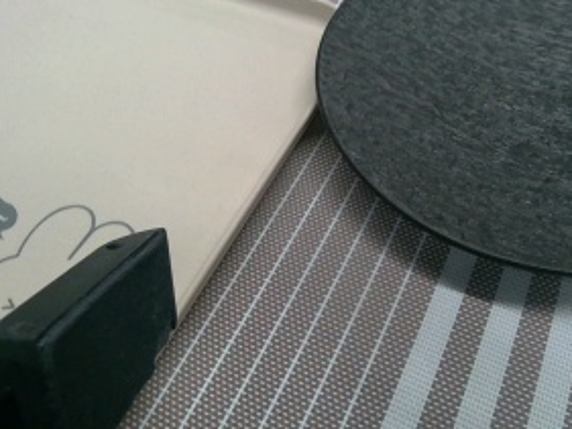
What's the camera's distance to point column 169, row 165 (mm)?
About 222 mm
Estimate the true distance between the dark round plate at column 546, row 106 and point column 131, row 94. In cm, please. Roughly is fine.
About 21 cm
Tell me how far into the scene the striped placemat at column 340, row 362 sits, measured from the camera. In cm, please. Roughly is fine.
About 16 cm
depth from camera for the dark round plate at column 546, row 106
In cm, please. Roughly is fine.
About 20 cm
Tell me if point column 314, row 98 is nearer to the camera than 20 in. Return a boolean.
True
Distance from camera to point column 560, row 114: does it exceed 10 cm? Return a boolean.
True
